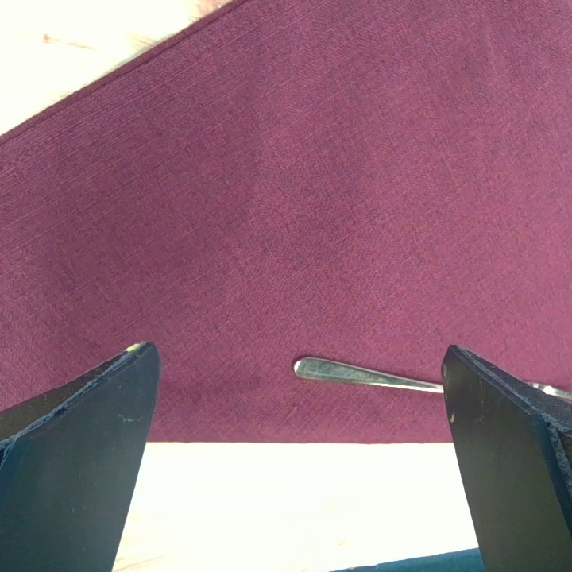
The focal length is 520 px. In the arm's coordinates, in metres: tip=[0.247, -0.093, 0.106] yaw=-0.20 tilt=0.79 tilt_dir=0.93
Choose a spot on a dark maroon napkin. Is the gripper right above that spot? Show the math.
Dark maroon napkin: pixel (357, 183)
Going straight down, the gripper lands at: (217, 297)
Offset right in the picture ≈ 0.070 m
Offset up in the picture ≈ 0.053 m
Picture right, in the arm's axes = (cos(yaw), sin(yaw)) = (cos(-0.20), sin(-0.20)) = (0.980, -0.199)
Picture up, in the arm's axes = (-sin(yaw), cos(yaw)) = (0.199, 0.980)
Move = offset right · picture right + offset up · picture up = 0.070 · (0.980, -0.199) + 0.053 · (0.199, 0.980) = (0.079, 0.038) m
New position = tip + move = (0.247, -0.093) + (0.079, 0.038) = (0.326, -0.055) m
Length of the move = √(0.079² + 0.038²) = 0.088 m
Lined up (within 0.02 m)? 0.088 ≥ 0.02, so no
